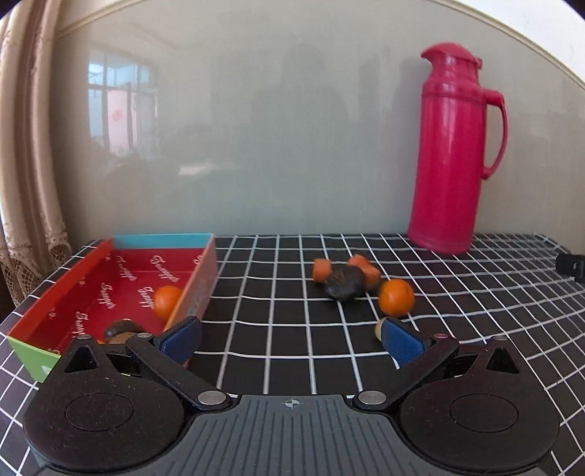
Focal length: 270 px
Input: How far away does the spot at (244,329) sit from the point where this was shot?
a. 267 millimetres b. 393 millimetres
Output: a
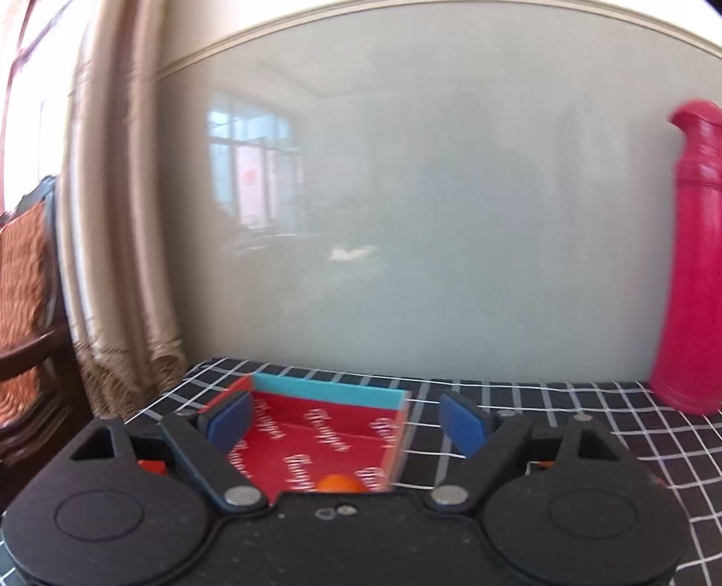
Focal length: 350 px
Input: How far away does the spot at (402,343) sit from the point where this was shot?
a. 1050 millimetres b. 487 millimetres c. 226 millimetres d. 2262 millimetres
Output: b
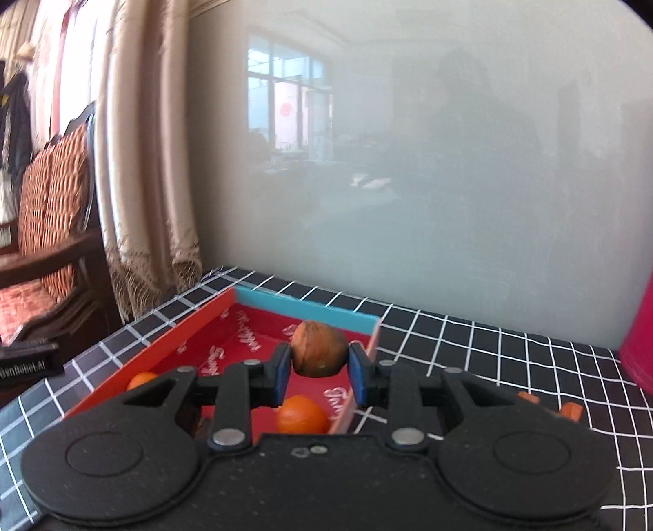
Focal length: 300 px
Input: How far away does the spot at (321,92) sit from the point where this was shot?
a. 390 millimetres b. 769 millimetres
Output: a
